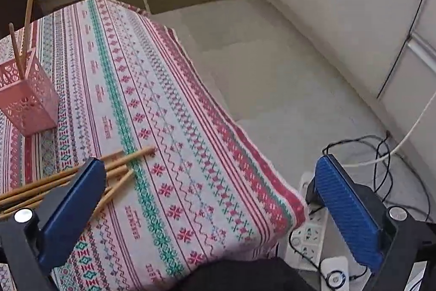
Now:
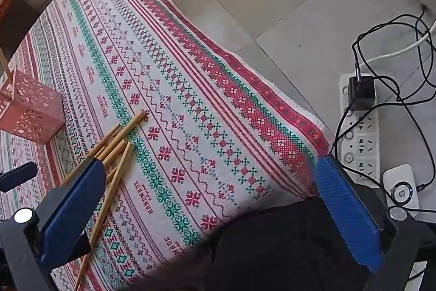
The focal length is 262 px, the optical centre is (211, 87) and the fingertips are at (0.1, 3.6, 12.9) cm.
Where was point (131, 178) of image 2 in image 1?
[123, 202]
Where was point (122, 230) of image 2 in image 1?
[99, 247]
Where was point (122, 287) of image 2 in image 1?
out of view
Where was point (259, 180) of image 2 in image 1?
[249, 231]
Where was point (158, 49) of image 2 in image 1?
[178, 99]
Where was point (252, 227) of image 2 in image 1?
[230, 269]
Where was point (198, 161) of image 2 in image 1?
[197, 204]
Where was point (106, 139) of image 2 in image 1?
[104, 159]
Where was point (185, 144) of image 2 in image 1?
[188, 187]
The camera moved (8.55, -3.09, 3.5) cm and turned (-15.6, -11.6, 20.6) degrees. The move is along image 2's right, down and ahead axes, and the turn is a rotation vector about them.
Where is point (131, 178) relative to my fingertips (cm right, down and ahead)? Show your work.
Same point in image 1: (123, 202)
Lens distortion: large, but it mostly cancels out here
Corrected for the turn = (123, 202) rotated by (15.6, 11.6, -20.6) degrees = (211, 135)
Disparity in x = 211 - 131 = 80 px
Pixels from centre = 211 - 211 = 0 px
Depth = (focal length · move right - pixels from centre · move ahead) / disparity = (262 · 8.55 - 0 · 3.5) / 80 = (2240.1 - 0) / 80 = 2240.1 / 80 = 28.0 cm
Right of the camera ≈ -9.2 cm
Down from the camera ≈ 10.5 cm
Offset = (right, down, depth) - fingertips = (-9.2, 10.5, 28.0) - (0.1, 3.6, 12.9) = (-9.3, 6.9, 15.1) cm
If I closed now, would that point be between the fingertips? no
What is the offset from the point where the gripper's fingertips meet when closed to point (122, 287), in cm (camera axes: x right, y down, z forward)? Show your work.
Same point in image 1: out of view, so can't triangulate
Depth by eye ≈ 22.4 cm
Right of the camera ≈ -10.3 cm
Down from the camera ≈ 23.0 cm
Offset = (right, down, depth) - fingertips = (-10.3, 23.0, 22.4) - (0.1, 3.6, 12.9) = (-10.4, 19.4, 9.5) cm
If I closed now, would that point be between the fingertips? no
